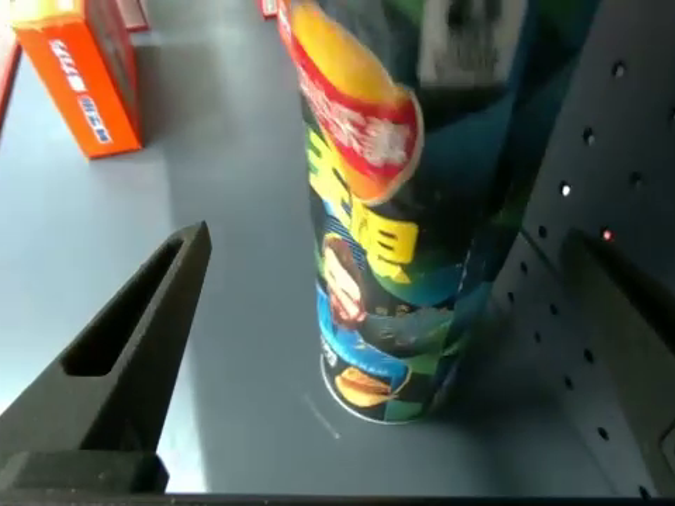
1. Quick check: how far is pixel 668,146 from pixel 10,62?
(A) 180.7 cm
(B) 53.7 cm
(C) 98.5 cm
B
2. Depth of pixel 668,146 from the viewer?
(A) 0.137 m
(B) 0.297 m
A
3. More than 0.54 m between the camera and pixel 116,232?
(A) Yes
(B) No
B
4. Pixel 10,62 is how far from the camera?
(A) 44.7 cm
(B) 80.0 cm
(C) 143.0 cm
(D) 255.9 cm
A
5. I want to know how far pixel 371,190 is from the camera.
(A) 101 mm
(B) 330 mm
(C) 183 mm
A
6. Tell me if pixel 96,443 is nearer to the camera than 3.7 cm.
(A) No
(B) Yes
A
